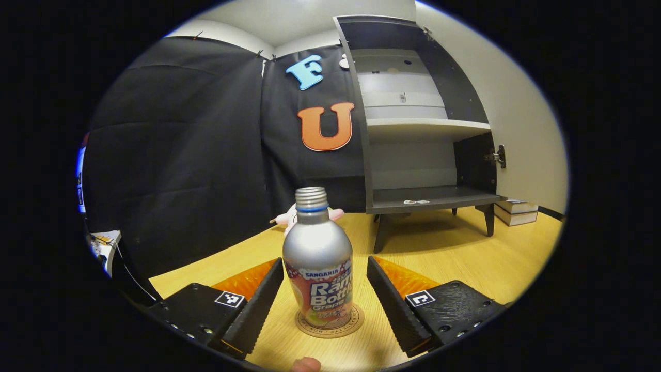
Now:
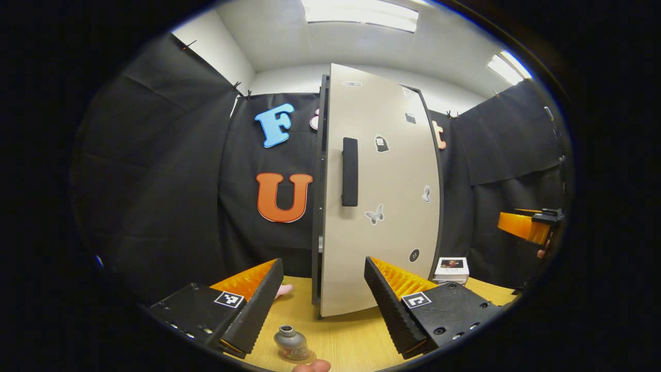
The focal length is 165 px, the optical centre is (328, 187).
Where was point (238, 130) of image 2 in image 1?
[273, 83]
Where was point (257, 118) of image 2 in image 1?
[288, 70]
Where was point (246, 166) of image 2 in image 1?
[286, 108]
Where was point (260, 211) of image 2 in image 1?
[306, 143]
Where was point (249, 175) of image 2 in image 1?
[290, 114]
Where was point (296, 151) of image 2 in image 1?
[333, 86]
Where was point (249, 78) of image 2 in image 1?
[269, 50]
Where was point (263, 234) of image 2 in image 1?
[310, 167]
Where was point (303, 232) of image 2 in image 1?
[354, 157]
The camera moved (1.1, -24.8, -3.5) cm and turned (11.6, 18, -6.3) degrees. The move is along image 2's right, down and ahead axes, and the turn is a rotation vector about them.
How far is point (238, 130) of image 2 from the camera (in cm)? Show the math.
Same point in image 1: (273, 83)
Lens distortion: too large to triangulate
Depth ≈ 85.9 cm
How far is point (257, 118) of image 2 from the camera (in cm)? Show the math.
Same point in image 1: (288, 70)
Lens distortion: too large to triangulate
Depth ≈ 89.4 cm
